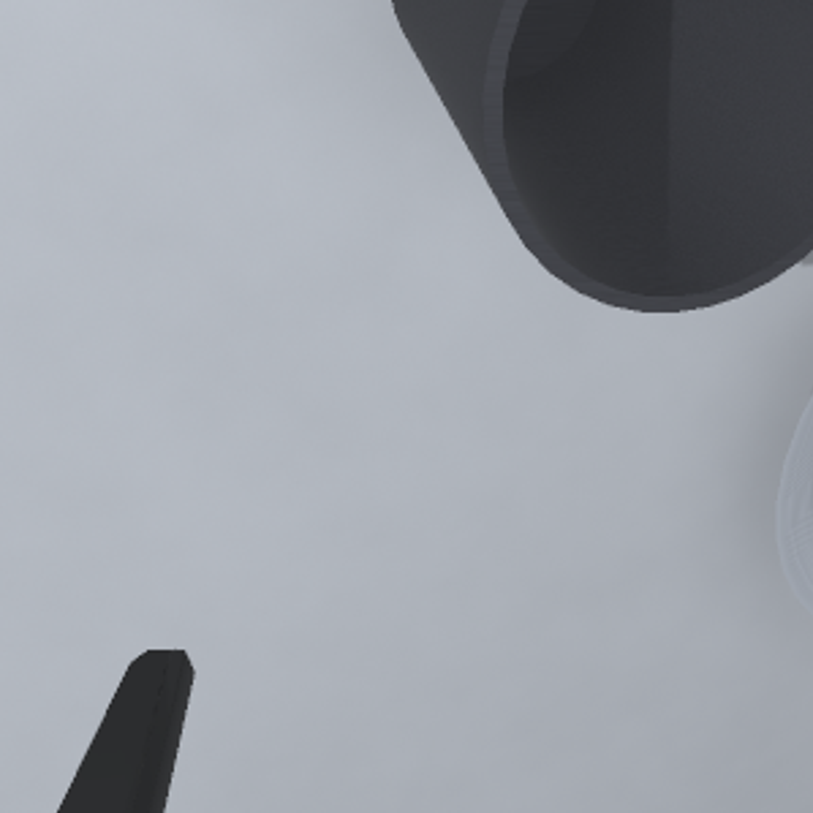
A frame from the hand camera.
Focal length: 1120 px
**With respect to the gripper, is the cup located on the left or on the right?**
right

**Can you tell me the distance from the gripper's fingers to the surface at <42, 466> in mm? No need to be exact.**
212

**How far ahead along the tool axis is the cup from the TCP in mm? No need to be exact.**
165

